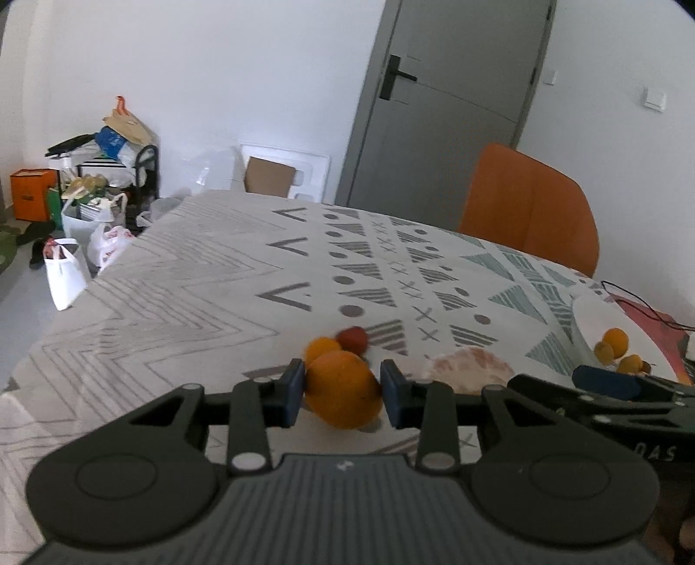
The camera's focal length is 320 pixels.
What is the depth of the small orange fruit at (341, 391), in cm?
14.4
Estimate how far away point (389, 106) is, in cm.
137.1
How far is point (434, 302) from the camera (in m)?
0.286
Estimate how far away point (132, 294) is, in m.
0.214
